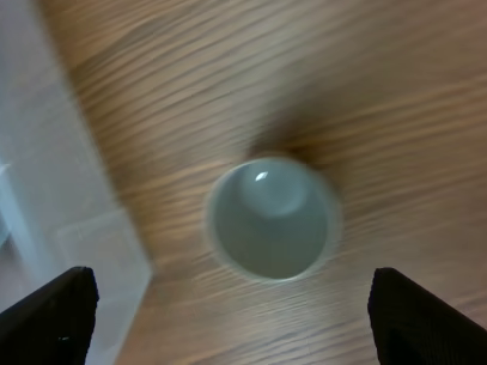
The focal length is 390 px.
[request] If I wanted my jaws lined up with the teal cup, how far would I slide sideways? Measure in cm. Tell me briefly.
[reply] About 3.5 centimetres right, I think.
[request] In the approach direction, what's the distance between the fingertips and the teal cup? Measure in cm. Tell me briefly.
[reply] That'd be 18.3 centimetres.
